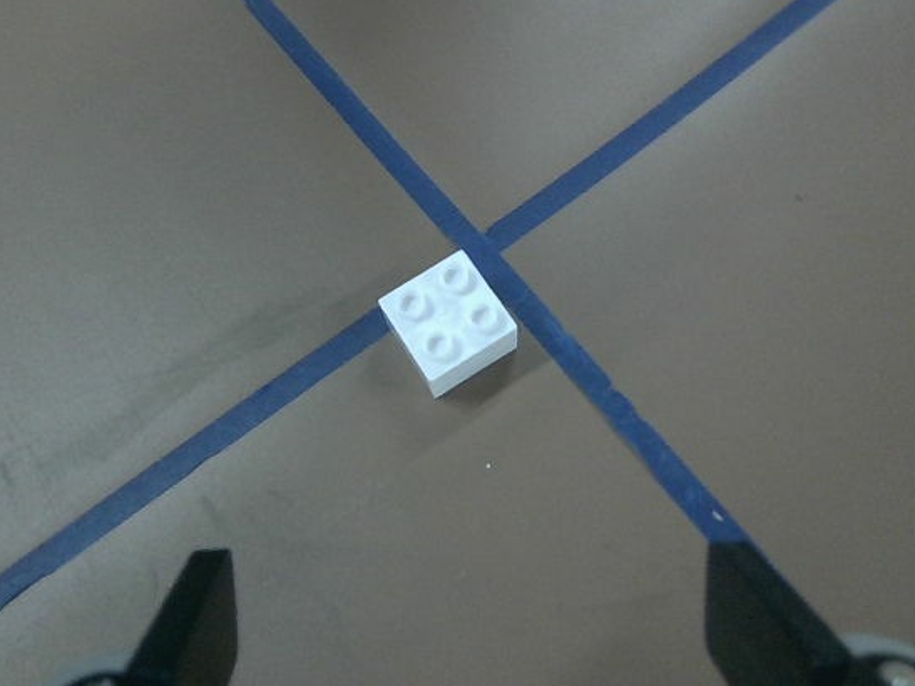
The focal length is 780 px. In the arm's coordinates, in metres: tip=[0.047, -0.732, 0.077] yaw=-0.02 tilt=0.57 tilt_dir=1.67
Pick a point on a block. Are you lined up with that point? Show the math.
Block: pixel (447, 317)
Going straight down, the gripper lands at: (474, 597)
Gap right in the picture ≈ -0.003 m
Gap up in the picture ≈ 0.078 m
Picture right, in the arm's axes = (cos(yaw), sin(yaw)) = (cos(-0.02), sin(-0.02)) = (1.000, -0.020)
Picture up, in the arm's axes = (-sin(yaw), cos(yaw)) = (0.020, 1.000)
Move = gap right × picture right + gap up × picture up = -0.003 × (1.000, -0.020) + 0.078 × (0.020, 1.000) = (-0.001, 0.078) m
Goal = tip + move = (0.047, -0.732) + (-0.001, 0.078) = (0.046, -0.654) m
Distance to move = √((-0.001)² + 0.078²) = 0.078 m
Lined up (within 0.02 m)? 0.078 ≥ 0.02, so no
